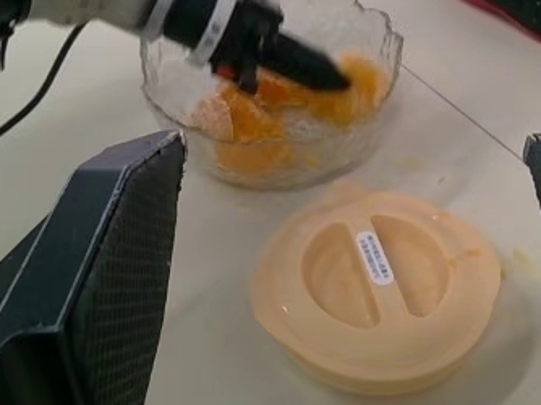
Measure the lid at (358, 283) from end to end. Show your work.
Physical span: about 12.1 cm
Edges: (273, 240), (474, 341)
Apparent span = sqrt((474 - 273)^2 + (341 - 240)^2) = 225 px
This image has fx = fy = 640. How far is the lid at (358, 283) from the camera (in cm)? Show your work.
Distance from the camera = focal length * physical span / apparent span = 640 * 12.1 / 225 = 34.4 cm
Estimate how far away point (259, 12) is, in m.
0.407
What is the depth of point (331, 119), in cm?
45.7
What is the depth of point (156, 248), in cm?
8.7
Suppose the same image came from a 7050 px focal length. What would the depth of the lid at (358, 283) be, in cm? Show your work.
Distance from the camera = focal length * physical span / apparent span = 7050 * 12.1 / 225 = 379.1 cm
